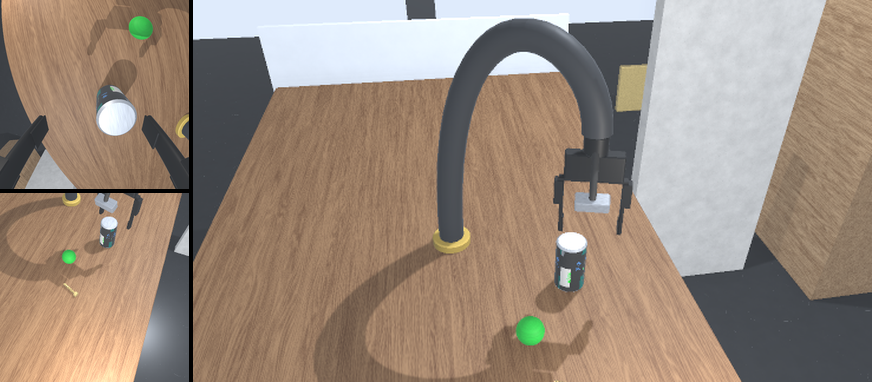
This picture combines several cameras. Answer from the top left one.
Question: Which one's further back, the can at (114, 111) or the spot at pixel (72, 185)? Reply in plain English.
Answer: That's the spot at pixel (72, 185).

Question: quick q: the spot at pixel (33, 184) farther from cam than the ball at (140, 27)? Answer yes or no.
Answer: Yes

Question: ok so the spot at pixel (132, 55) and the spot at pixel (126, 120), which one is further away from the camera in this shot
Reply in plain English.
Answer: The spot at pixel (132, 55) is further.

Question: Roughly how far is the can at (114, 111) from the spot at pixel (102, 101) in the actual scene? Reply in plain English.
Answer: Approximately 2.7cm.

